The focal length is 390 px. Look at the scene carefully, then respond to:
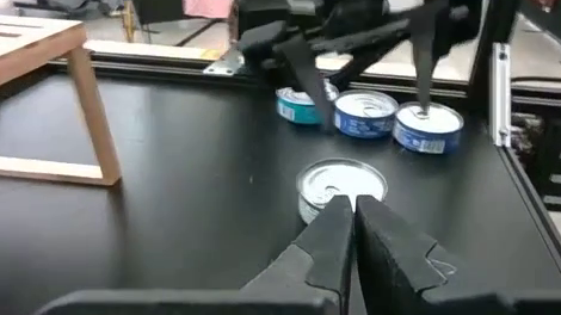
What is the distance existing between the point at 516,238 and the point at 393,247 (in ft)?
1.155

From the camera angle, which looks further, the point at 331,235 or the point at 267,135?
the point at 267,135

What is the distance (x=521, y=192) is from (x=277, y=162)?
0.278m

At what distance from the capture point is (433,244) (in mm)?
73

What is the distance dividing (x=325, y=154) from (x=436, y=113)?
0.163 m

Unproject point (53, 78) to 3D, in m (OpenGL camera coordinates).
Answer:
(-0.378, 0.134, -0.677)

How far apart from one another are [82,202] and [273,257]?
21.0 cm

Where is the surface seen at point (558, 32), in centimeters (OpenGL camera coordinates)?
(266.4, 119.7, -339.6)

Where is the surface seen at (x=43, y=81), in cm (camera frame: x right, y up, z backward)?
(-38.4, 12.5, -66.3)

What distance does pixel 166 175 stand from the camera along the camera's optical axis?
446mm

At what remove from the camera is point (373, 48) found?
32.2cm

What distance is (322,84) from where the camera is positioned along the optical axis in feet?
0.952

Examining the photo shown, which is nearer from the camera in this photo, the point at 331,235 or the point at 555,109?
the point at 331,235

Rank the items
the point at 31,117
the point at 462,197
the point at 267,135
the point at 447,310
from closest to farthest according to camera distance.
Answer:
the point at 447,310, the point at 462,197, the point at 267,135, the point at 31,117

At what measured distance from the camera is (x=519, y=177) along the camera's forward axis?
429mm

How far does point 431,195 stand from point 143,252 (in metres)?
0.290

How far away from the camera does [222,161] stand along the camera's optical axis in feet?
1.529

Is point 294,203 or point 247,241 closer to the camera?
point 247,241

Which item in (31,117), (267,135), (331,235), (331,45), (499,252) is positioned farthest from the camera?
(31,117)

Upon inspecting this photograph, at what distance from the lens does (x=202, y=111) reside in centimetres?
57.1

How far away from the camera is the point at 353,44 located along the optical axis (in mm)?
307

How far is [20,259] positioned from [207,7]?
141.38 inches

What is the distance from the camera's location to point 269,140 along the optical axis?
0.506 metres
